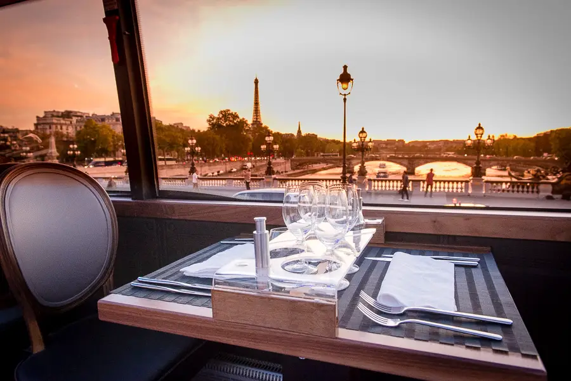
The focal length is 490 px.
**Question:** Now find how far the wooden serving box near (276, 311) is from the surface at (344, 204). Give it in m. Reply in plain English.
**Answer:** About 0.224 m apart.

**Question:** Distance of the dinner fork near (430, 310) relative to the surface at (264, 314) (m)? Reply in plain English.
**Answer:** They're about 0.208 m apart.

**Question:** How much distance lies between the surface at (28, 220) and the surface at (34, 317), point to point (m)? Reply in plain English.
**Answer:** Roughly 0.174 m in a straight line.

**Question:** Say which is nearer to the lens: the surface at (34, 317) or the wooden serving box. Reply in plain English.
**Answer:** The wooden serving box is closer to the camera.

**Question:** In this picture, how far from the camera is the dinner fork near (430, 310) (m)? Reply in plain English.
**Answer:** Looks like 0.608 m.

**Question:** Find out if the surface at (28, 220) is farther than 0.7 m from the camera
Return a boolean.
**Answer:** true

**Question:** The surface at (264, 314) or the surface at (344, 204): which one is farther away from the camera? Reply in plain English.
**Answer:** Probably the surface at (344, 204).

